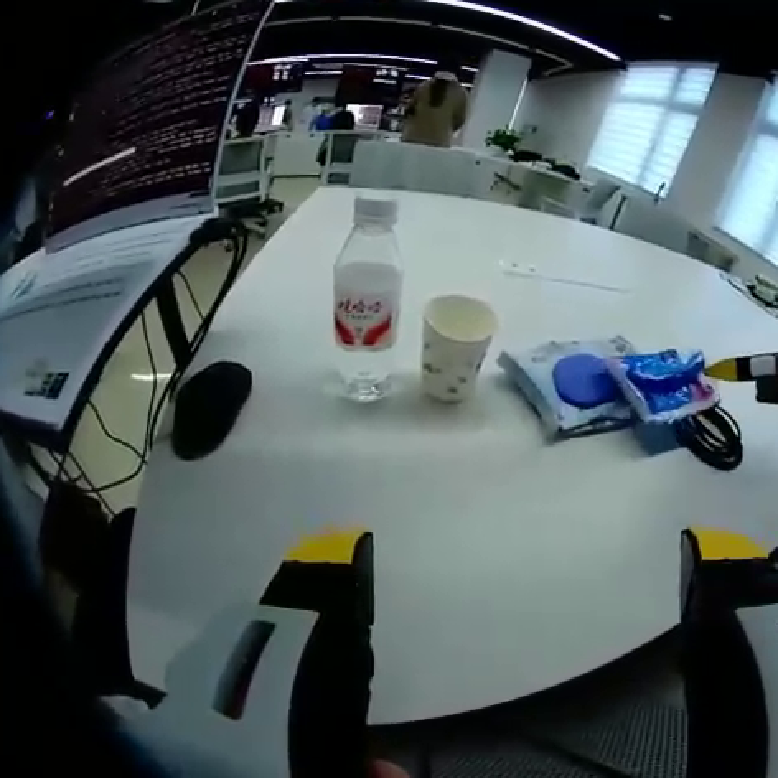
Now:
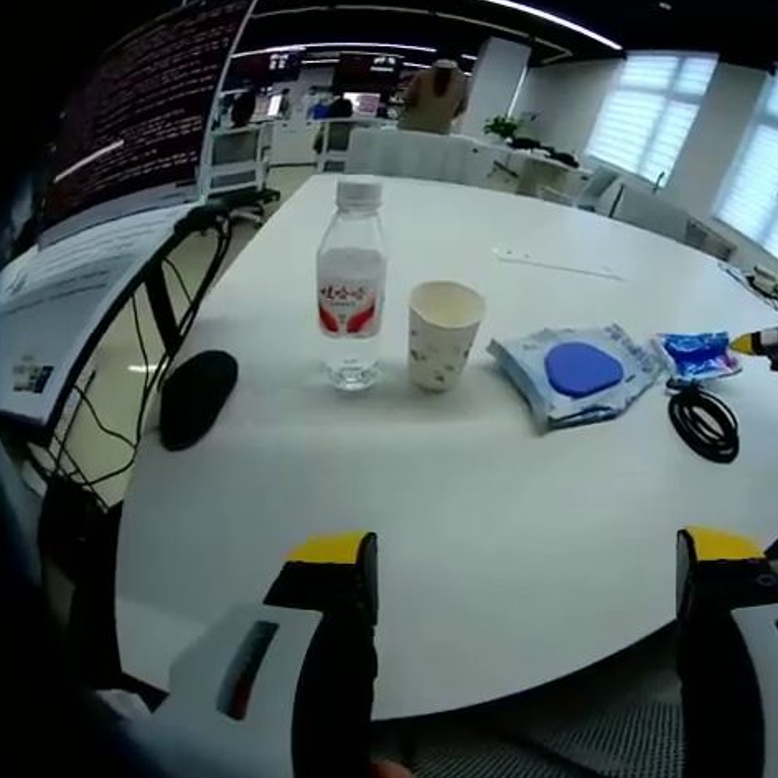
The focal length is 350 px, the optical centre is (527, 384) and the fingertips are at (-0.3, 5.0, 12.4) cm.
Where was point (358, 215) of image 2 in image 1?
[375, 230]
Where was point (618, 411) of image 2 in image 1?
[625, 421]
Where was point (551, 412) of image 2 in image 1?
[560, 422]
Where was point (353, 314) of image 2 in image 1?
[370, 327]
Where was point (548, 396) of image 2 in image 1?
[556, 407]
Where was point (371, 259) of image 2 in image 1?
[388, 274]
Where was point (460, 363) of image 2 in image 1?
[472, 375]
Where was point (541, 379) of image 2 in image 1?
[549, 391]
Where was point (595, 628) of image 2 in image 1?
[602, 633]
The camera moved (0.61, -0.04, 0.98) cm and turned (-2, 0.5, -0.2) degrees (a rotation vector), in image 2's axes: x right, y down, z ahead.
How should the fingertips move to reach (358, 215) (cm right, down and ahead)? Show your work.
In image 1: (375, 230)
Lens distortion: too large to triangulate
Depth ≈ 18.8 cm
Right of the camera ≈ -11.0 cm
Down from the camera ≈ -10.9 cm
Offset = (right, down, depth) - fingertips = (-11.0, -10.9, 18.8) - (-0.3, 5.0, 12.4) = (-10.7, -15.9, 6.4) cm
Is that point where the fingertips would close? no
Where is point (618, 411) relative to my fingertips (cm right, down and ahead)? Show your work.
In image 1: (625, 421)
Lens distortion: small
Corrected for the turn = (625, 421) rotated by (2, -0.5, 0.2) degrees = (621, 409)
Disparity in x = 621 - 618 = 3 px, too small to triangulate
Depth ≈ 35.6 cm
Right of the camera ≈ 9.5 cm
Down from the camera ≈ 2.8 cm
Offset = (right, down, depth) - fingertips = (9.5, 2.8, 35.6) - (-0.3, 5.0, 12.4) = (9.8, -2.2, 23.2) cm
Is that point where the fingertips would close? no
